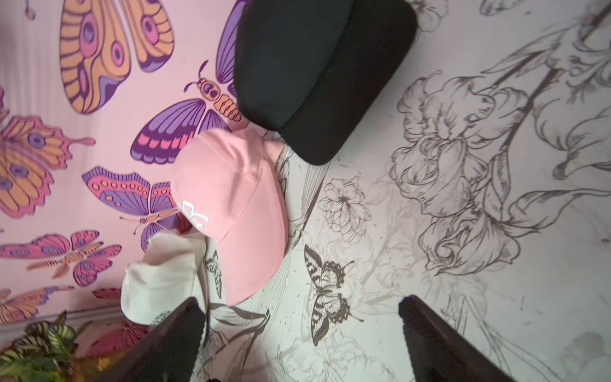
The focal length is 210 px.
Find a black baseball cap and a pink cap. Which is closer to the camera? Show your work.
Black baseball cap: pixel (321, 53), depth: about 22.7 cm
Pink cap: pixel (226, 187), depth: about 25.3 cm
Comparison: 22.7 < 25.3
Answer: black baseball cap
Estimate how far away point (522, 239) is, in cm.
12.5
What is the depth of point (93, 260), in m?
0.544
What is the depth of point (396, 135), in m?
0.189
